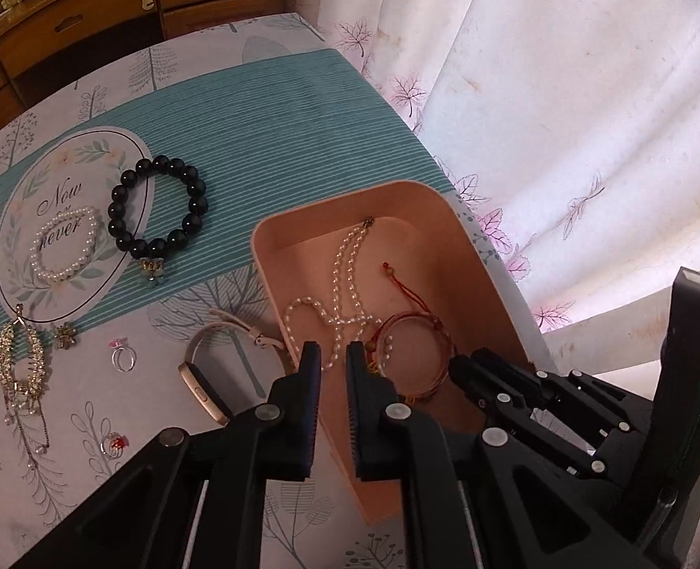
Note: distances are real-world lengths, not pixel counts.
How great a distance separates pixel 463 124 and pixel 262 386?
0.345 meters

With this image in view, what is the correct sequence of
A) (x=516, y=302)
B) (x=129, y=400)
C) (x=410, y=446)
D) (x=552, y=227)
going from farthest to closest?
(x=552, y=227)
(x=516, y=302)
(x=129, y=400)
(x=410, y=446)

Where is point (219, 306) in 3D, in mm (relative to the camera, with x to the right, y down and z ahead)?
(-86, 15, 196)

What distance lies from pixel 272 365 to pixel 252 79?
27.9cm

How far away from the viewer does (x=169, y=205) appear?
0.686 ft

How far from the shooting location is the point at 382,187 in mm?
194

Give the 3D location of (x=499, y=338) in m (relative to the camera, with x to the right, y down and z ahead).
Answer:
(0.100, 0.037, 0.191)

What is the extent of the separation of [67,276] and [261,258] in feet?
0.549

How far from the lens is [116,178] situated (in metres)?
0.206

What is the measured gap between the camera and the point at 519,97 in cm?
24.9

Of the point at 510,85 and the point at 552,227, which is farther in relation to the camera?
the point at 552,227

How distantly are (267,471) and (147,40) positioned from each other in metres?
0.977

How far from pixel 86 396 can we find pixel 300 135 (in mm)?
274

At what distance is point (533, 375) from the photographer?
0.510 ft

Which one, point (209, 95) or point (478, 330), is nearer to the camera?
point (478, 330)

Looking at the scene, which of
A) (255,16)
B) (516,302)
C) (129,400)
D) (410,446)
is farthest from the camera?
(255,16)

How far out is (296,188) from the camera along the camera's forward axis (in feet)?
0.767

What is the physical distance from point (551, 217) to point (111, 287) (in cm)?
45.7

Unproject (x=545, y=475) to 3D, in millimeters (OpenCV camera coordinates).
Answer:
(43, 43, 50)

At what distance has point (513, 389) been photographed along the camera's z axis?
0.145m

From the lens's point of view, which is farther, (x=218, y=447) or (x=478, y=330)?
(x=478, y=330)

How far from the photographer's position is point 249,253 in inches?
8.30

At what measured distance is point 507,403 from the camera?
0.440ft
